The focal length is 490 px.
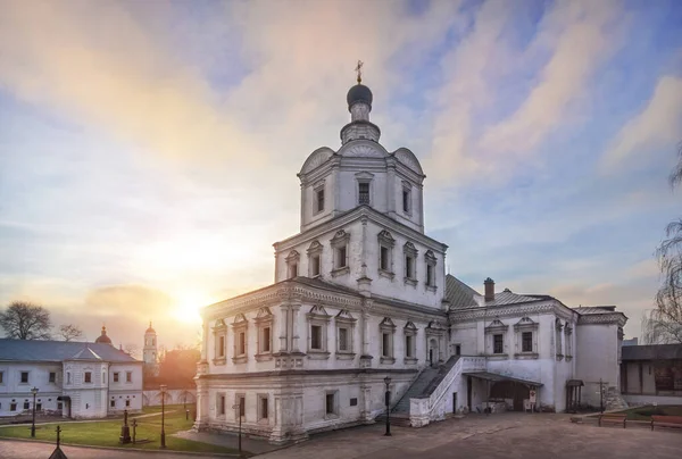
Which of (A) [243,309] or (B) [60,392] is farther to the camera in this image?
(B) [60,392]

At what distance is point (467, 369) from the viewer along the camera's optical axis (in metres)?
34.3

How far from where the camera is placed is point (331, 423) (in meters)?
26.7

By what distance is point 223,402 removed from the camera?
29984 mm

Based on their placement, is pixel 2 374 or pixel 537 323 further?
pixel 2 374

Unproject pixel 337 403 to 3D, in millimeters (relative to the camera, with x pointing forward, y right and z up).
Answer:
(27391, -222, -9721)

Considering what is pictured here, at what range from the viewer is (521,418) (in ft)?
101

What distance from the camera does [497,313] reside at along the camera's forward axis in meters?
37.4

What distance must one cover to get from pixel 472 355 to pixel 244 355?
18488 millimetres

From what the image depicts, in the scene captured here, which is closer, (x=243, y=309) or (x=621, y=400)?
(x=243, y=309)

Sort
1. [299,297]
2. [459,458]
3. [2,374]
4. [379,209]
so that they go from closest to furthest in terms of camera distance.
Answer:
[459,458] < [299,297] < [379,209] < [2,374]

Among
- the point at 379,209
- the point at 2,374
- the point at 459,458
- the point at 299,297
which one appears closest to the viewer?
the point at 459,458

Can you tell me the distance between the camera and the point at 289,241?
121ft

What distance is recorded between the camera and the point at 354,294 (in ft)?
96.8

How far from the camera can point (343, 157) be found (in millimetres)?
35500

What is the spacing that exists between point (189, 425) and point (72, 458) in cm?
1175

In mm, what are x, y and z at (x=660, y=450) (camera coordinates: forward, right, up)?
(20531, 13363, -9233)

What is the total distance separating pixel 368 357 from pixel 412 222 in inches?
474

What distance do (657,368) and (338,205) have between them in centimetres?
3056

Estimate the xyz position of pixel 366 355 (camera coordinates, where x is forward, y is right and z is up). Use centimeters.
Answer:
(2948, 153, -753)

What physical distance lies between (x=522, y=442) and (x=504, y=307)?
50.8 feet

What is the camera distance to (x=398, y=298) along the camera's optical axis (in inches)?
1324

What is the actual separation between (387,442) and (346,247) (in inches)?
503
